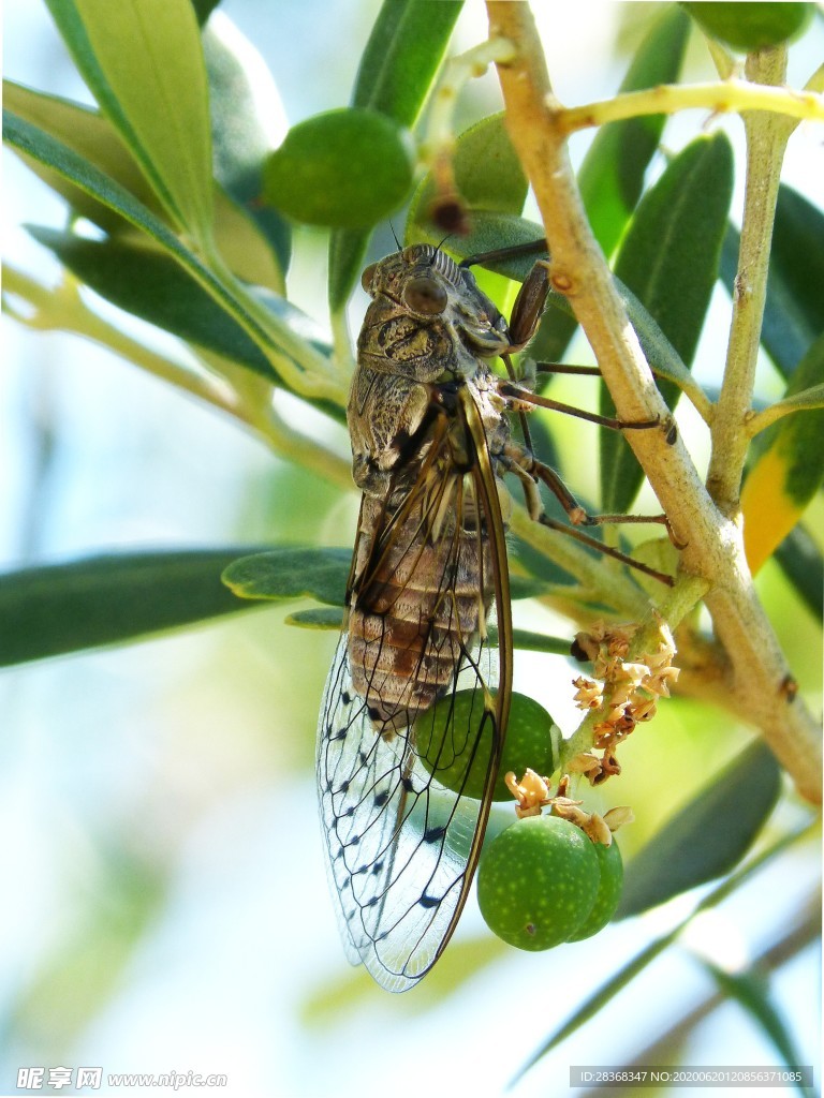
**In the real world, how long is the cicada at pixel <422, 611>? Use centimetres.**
Around 5.8cm.

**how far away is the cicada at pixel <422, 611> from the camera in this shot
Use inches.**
Around 5.1in.

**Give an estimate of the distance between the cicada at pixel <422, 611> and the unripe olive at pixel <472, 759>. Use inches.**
Around 0.9in.

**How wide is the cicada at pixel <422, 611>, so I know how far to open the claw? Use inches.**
Around 0.5in.

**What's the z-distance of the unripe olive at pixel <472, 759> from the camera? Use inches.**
Around 4.3in.

